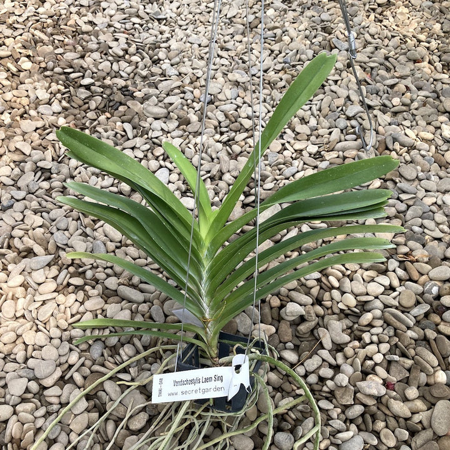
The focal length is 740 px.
Distance from camera to the spot at (58, 170) minus distance to the pebble @ (130, 294): what is it? A rough figure will do. Reply in plain English.
Just about 17 cm.

What's nearer the camera in this picture, the gray stone @ (371, 388) or the white hanging tag @ (202, 383)? Reply in plain English.
It's the white hanging tag.

How far off is the long strap-shaped leaf @ (280, 249) from whoever took this picture? A rough figure will do. Reply in plain English.
It's about 92 cm away.

What's the camera depth reading for the black plastic pot? A rough figure will do. Reply in plain English.
It's 98 cm away.

In terms of depth, which comes first from the camera: the spot at (354, 343) or the spot at (317, 152)? Reply in plain English.
The spot at (354, 343) sits closer.

So how far away from us is the spot at (166, 135) in this picture? A rough figure will do. Reply in plain English.
Approximately 129 cm.

What's the distance between the spot at (58, 170) and the long strap-shaped leaf @ (280, 249)? A rough figure will do. Reply in plain English.
I get 49 cm.

